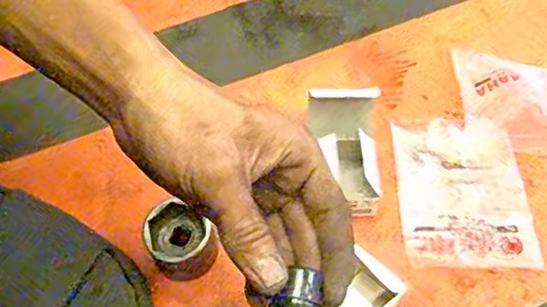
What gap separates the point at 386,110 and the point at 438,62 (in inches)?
3.17

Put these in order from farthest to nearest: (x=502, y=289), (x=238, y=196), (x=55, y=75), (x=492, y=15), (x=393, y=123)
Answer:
(x=492, y=15) > (x=393, y=123) > (x=502, y=289) > (x=55, y=75) > (x=238, y=196)

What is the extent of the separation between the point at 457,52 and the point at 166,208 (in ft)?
1.077

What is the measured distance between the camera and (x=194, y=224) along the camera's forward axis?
0.425 meters

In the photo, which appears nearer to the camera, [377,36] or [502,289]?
[502,289]

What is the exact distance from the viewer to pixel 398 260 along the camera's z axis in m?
0.438

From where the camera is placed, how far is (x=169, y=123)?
0.239m

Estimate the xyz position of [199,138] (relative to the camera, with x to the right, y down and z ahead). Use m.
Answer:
(-0.032, -0.006, 0.235)

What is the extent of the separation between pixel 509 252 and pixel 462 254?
3.7 cm

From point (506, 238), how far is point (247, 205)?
0.940 feet

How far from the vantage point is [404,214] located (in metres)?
0.455

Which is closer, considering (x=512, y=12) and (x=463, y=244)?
(x=463, y=244)

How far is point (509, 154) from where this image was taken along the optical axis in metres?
0.480

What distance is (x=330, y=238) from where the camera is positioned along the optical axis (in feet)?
0.847

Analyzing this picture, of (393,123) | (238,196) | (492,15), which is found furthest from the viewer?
(492,15)

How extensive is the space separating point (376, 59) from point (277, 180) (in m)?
0.324

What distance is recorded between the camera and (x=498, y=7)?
0.572 meters

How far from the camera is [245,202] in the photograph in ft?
0.789

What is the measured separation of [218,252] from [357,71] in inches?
9.01

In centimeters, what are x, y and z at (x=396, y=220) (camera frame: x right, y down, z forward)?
(10.3, 5.6, 45.2)

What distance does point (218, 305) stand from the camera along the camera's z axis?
0.422 m

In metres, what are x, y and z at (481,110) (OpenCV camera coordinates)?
(0.194, -0.040, 0.505)

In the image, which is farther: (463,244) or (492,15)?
(492,15)
